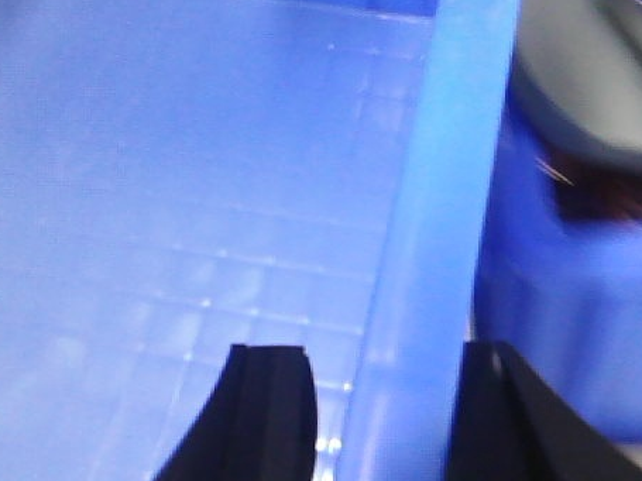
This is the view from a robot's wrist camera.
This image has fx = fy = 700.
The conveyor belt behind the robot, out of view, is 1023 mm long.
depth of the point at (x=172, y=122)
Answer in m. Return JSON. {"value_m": 0.315}
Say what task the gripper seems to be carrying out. Unclear, possibly reaching into a blue container
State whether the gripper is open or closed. Open, at least partly
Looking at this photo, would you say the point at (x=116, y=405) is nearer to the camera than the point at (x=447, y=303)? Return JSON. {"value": false}
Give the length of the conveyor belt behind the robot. 1023 mm
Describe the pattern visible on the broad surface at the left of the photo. It has pale, roughly parallel lines running across it, with fainter lines crossing them.
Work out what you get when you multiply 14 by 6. Multiplying 14 by 6 gives 84.
